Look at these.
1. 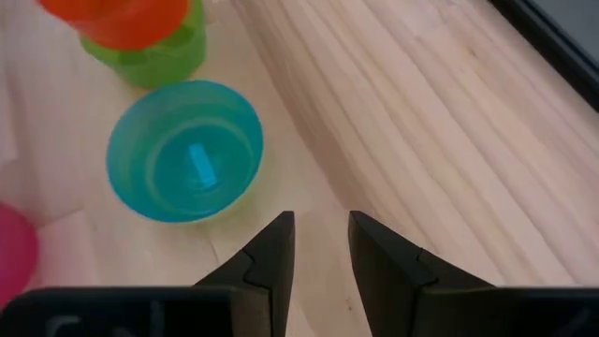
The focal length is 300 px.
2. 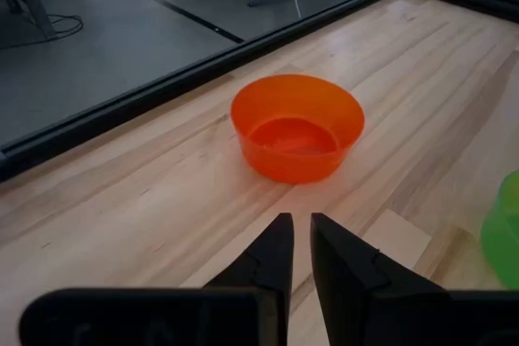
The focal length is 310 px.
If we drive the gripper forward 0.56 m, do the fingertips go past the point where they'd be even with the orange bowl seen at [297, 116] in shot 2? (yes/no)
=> yes
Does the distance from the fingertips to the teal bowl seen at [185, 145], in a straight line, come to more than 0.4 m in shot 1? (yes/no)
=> no
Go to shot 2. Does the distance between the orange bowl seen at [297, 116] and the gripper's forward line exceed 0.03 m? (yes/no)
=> no
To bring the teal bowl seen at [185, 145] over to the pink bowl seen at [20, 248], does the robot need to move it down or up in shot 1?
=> down
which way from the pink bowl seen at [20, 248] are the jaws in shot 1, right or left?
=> right
